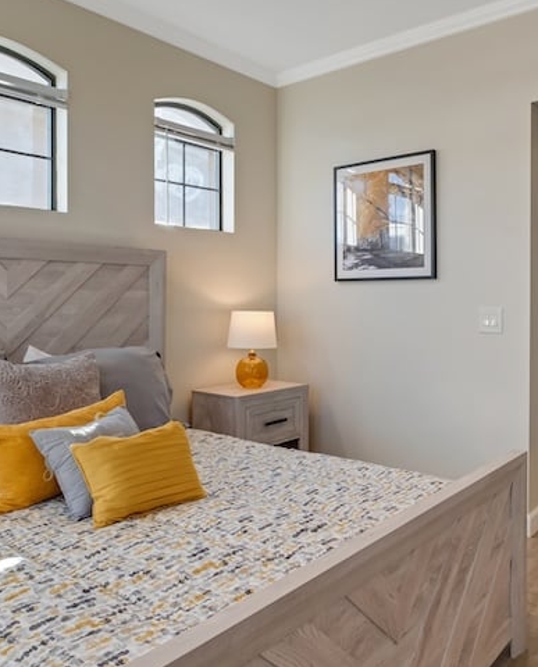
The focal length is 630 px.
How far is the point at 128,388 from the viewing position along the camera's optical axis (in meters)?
2.70

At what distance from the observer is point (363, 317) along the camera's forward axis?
398 cm

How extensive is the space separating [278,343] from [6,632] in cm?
328

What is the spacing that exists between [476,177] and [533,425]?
1.38 m

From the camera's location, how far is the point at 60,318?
3095mm

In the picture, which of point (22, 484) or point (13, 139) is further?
point (13, 139)

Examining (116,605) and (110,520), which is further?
(110,520)

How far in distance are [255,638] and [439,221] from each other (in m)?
2.95

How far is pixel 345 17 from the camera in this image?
348 centimetres

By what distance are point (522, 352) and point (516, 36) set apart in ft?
5.41

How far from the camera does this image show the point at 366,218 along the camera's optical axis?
3.92m

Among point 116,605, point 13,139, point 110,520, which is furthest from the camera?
point 13,139

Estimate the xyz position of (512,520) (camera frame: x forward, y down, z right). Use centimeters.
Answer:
(218, 65, 84)

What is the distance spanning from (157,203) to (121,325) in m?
0.83

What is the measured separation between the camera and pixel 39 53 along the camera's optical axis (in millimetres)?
3083

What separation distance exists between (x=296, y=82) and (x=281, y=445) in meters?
2.41

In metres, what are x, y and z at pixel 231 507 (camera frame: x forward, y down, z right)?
(2.00, 0.55, -0.12)

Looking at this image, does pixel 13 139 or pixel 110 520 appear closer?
pixel 110 520

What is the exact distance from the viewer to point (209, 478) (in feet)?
7.63

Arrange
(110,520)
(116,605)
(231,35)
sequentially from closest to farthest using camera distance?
(116,605) → (110,520) → (231,35)

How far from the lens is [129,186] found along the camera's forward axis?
3.48 m

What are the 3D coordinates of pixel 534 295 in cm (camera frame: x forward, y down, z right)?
(333, -20, 140)

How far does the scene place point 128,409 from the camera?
2653 millimetres
